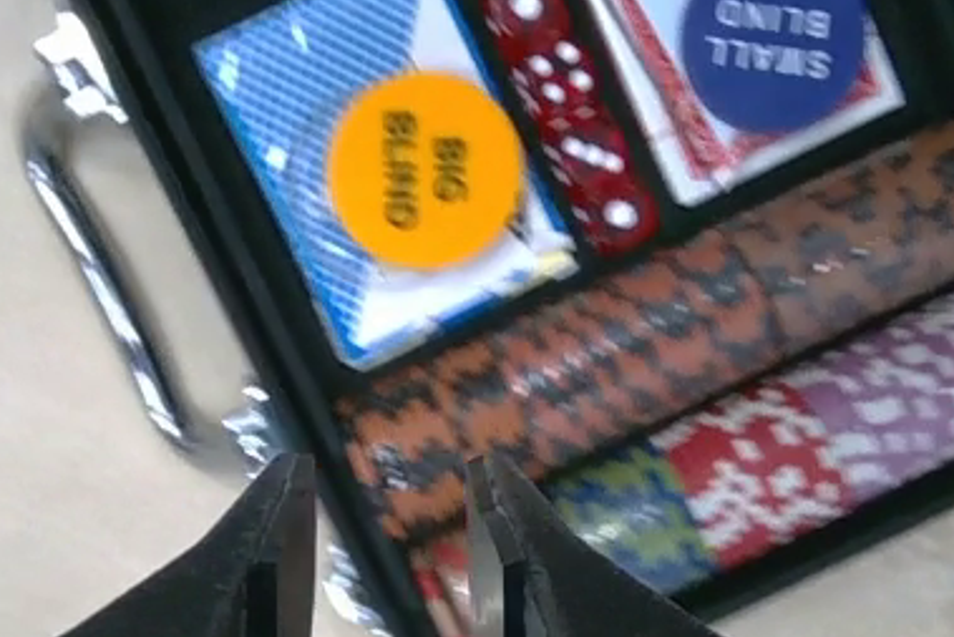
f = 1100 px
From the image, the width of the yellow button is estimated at 5 centimeters.
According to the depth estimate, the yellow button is 27 centimeters from the camera.
